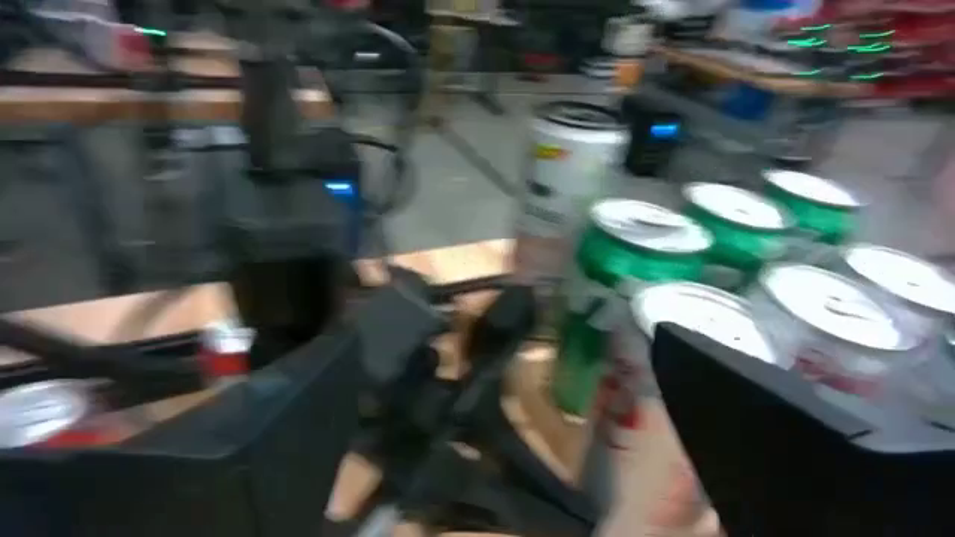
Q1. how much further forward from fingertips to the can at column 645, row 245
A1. approx. 11.7cm

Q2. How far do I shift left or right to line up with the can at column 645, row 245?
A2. right 6.8cm

